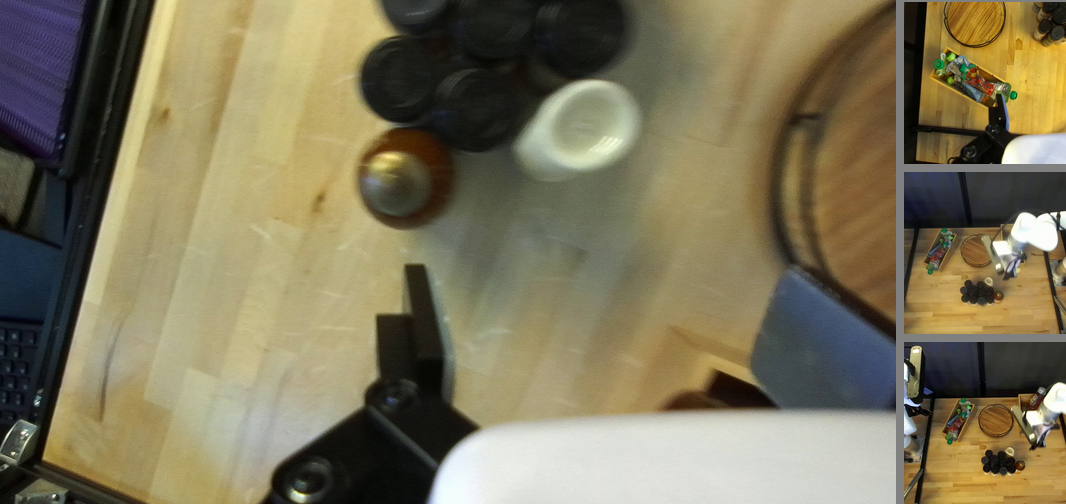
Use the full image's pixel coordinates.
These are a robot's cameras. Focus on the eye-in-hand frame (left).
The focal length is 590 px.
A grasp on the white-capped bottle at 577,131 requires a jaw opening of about 0.04 m.
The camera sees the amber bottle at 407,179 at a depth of 0.28 m.
